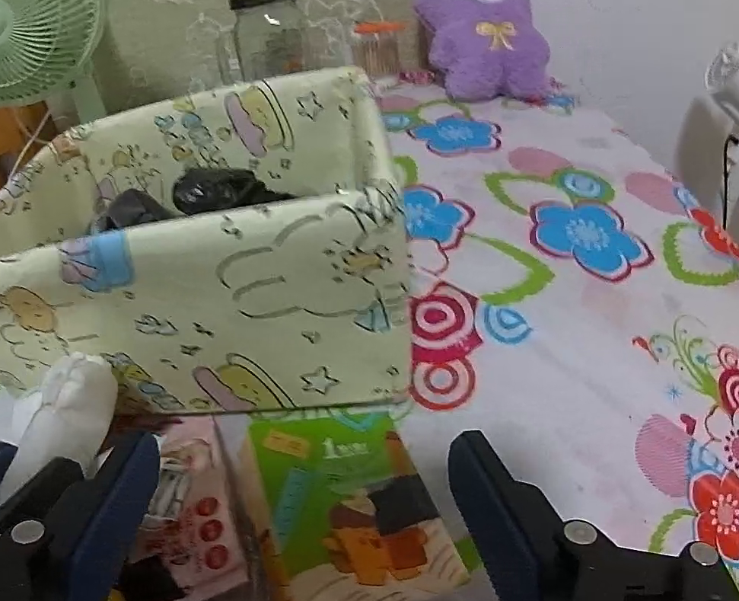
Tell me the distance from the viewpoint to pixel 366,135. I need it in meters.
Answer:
0.171 m.
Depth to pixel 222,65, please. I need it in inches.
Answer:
21.7 in.
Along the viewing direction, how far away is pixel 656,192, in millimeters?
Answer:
305 mm.
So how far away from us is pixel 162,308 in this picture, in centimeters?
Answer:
14.5 cm.
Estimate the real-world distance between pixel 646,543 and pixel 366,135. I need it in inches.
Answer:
7.3 in.
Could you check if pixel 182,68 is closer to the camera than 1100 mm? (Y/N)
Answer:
Y.
